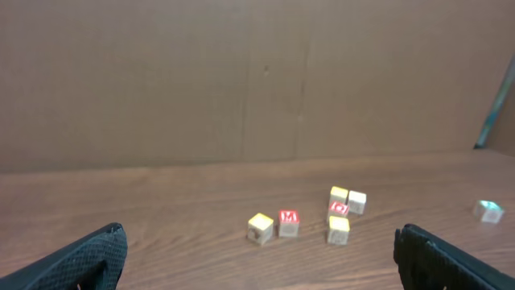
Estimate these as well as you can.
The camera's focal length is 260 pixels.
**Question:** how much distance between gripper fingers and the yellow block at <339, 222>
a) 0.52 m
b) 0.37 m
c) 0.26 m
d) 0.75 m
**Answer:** b

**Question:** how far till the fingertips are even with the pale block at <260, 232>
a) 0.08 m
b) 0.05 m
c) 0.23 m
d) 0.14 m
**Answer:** c

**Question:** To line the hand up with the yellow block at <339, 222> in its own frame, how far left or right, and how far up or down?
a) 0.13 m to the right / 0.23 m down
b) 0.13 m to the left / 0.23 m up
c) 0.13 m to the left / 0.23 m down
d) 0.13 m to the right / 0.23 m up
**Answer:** a

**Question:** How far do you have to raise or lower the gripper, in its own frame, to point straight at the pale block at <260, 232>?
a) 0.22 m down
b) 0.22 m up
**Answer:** a

